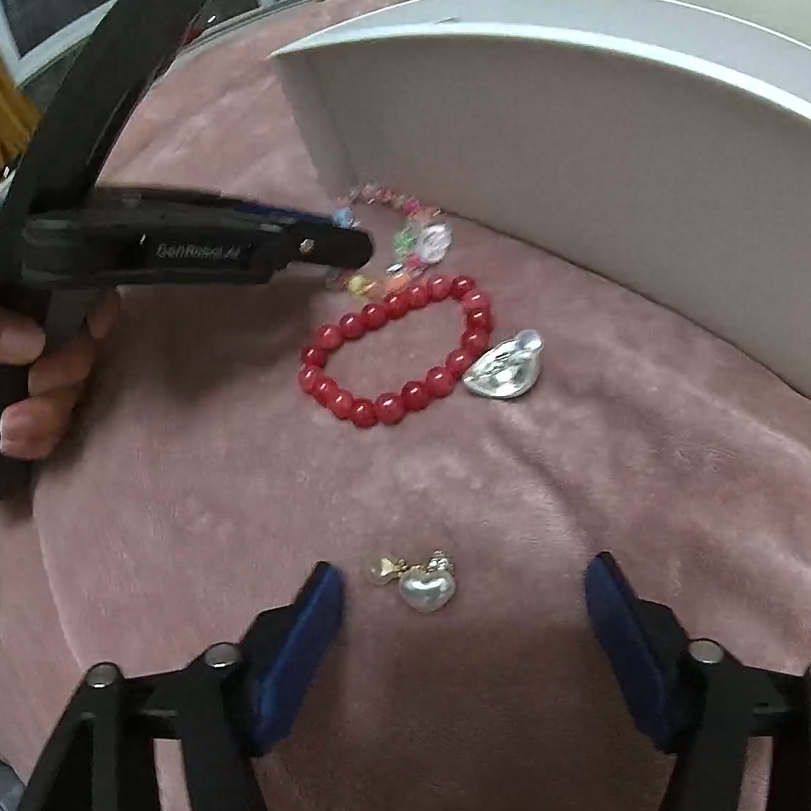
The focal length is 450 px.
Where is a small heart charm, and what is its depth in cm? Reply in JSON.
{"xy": [426, 589], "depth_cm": 10.7}
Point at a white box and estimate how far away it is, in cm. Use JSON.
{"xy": [683, 152], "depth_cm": 8.9}
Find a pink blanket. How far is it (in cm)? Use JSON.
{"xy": [466, 756], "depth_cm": 8.8}
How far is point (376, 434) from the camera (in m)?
0.14
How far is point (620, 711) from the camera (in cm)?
8.8
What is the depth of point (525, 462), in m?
0.13
